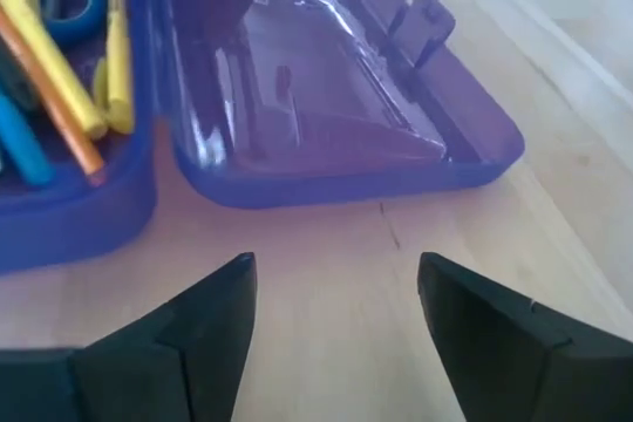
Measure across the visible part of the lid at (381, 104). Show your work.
Physical size ≈ 15.9 cm
Edges: (168, 104), (497, 104)
Size in pixels = 497 - 168 = 329 px
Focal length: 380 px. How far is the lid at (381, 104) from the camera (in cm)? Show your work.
Distance = focal length * physical size / size in pixels = 380 * 15.9 / 329 = 18.4 cm
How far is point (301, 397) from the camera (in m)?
0.106
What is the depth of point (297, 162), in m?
0.158
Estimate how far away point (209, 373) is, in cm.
6.8
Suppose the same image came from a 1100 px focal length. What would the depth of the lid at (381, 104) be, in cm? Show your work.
Distance = focal length * physical size / size in pixels = 1100 * 15.9 / 329 = 53.2 cm
